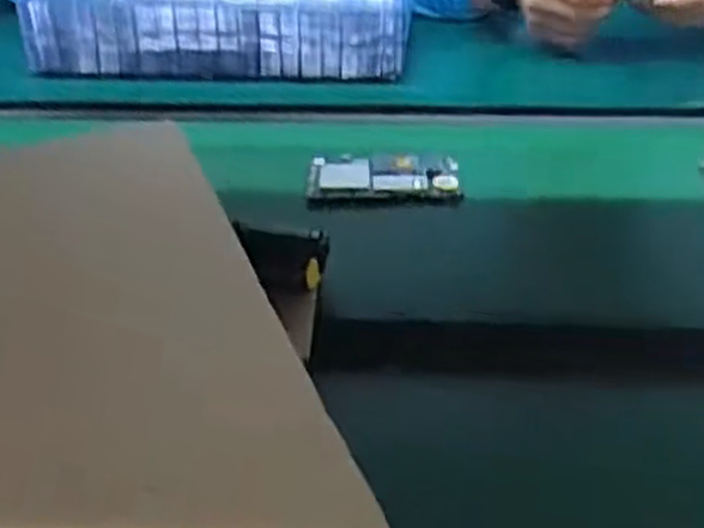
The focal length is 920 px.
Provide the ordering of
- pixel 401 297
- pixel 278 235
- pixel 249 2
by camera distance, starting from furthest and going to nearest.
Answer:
pixel 249 2, pixel 401 297, pixel 278 235

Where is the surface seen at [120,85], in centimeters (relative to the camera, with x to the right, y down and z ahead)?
(-22.8, -17.6, 90.5)

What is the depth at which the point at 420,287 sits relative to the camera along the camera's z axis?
2.357ft

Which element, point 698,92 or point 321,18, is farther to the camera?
point 698,92

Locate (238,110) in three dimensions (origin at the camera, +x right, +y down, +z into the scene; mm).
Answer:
(-116, -157, 941)

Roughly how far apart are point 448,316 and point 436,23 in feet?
1.52

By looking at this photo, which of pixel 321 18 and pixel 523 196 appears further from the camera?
pixel 321 18

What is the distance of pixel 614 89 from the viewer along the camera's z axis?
988 millimetres

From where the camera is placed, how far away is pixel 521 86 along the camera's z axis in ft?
3.13

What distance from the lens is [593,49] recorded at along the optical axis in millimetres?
1051

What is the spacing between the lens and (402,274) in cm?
71.3

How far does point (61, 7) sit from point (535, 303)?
1.739 feet

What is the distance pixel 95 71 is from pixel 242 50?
0.504 feet

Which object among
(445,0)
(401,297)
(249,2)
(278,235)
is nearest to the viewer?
(278,235)

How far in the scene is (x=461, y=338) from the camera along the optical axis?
2.378ft

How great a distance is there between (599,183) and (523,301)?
0.11 meters

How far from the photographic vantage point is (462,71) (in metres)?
0.97

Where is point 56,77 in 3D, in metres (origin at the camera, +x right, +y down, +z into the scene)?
(-0.286, -0.181, 0.890)

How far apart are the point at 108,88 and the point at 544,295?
464 mm

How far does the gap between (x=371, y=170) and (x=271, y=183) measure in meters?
0.08

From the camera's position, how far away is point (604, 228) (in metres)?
0.73

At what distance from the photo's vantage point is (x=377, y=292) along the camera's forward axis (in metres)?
0.70

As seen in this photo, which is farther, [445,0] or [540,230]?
[445,0]
